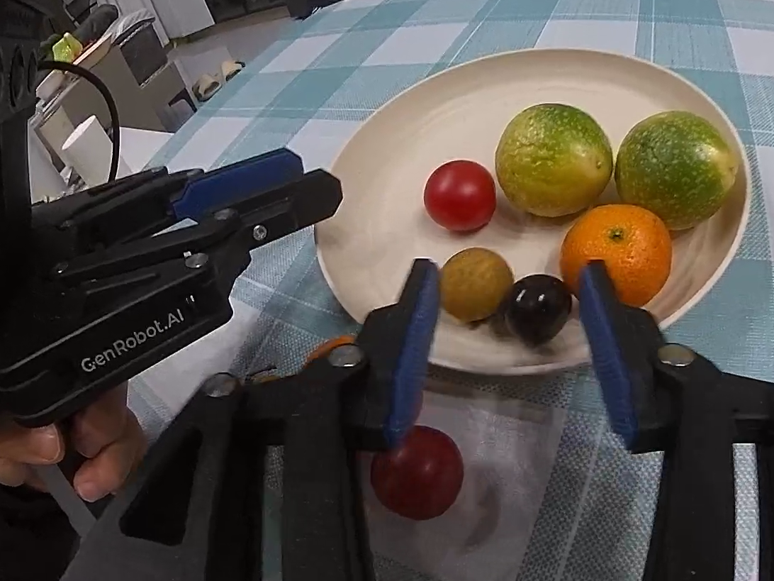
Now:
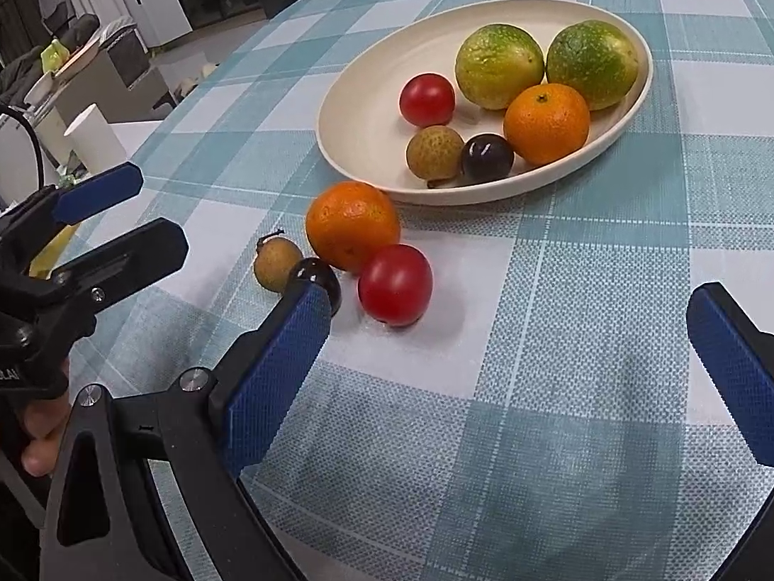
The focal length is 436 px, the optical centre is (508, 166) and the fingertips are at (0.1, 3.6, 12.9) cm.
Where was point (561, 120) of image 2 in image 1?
[639, 266]
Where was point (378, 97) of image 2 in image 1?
[397, 171]
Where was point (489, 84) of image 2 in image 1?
[542, 193]
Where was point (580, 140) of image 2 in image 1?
[660, 286]
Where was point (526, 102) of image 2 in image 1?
[593, 235]
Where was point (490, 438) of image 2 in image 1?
out of view
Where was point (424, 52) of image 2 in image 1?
[456, 107]
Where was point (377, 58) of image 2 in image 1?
[398, 115]
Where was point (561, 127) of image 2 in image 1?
[638, 276]
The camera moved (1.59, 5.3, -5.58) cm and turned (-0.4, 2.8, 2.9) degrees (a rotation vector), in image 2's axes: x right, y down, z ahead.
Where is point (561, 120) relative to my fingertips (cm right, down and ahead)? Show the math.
In image 1: (639, 266)
Lens distortion: small
Corrected for the turn = (639, 266) rotated by (0.4, -2.8, -2.9) degrees = (621, 255)
Parallax in y = 255 - 120 = 135 px
Pixels from centre = 255 - 166 = 89 px
Depth = (focal length · move down - pixels from centre · move ahead) / parallax = (436 · 5.3 - 89 · (-5.58)) / 135 = (2310.8 - (-496.62)) / 135 = 2807.42 / 135 = 20.8 cm
Right of the camera = (x - centre x) · depth / focal length = (561 - 508) · 20.8 / 436 = 2.5 cm
Down from the camera = (y - centre y) · depth / focal length = (120 - 166) · 20.8 / 436 = -2.2 cm
Offset = (right, down, depth) - fingertips = (2.5, -2.2, 20.8) - (0.1, 3.6, 12.9) = (2.4, -5.8, 7.9) cm
Would the fingertips close on that exact spot? no
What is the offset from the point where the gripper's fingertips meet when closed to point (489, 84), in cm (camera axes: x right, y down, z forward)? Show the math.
In image 1: (542, 193)
Lens distortion: small
Corrected for the turn = (542, 193) rotated by (0.4, -2.8, -2.9) degrees = (522, 189)
Parallax in y = 189 - 84 = 105 px
Pixels from centre = 189 - 166 = 23 px
Depth = (focal length · move down - pixels from centre · move ahead) / parallax = (436 · 5.3 - 23 · (-5.58)) / 105 = (2310.8 - (-128.34)) / 105 = 2439.14 / 105 = 23.2 cm
Right of the camera = (x - centre x) · depth / focal length = (489 - 508) · 23.2 / 436 = -1.0 cm
Down from the camera = (y - centre y) · depth / focal length = (84 - 166) · 23.2 / 436 = -4.4 cm
Offset = (right, down, depth) - fingertips = (-1.0, -4.4, 23.2) - (0.1, 3.6, 12.9) = (-1.1, -8.0, 10.3) cm
Would the fingertips close on that exact spot? no
